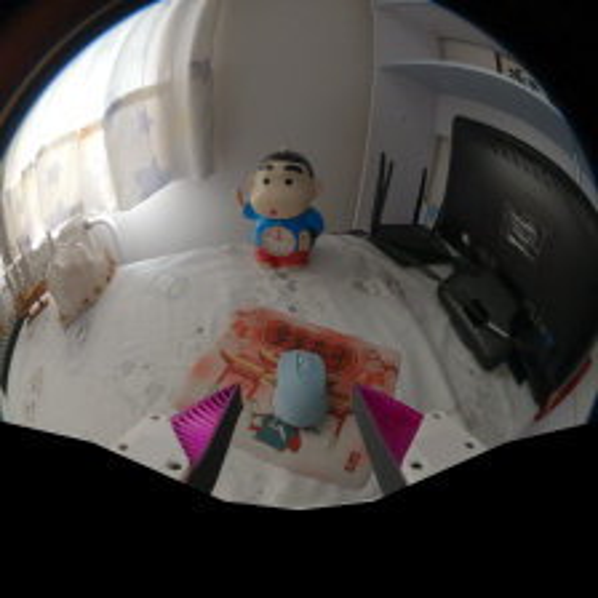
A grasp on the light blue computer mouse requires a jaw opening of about 5.5 cm.
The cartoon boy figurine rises 20.6 cm from the table.
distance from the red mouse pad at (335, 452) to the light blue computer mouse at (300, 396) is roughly 8.3 cm
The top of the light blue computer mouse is 4.5 cm above the table.
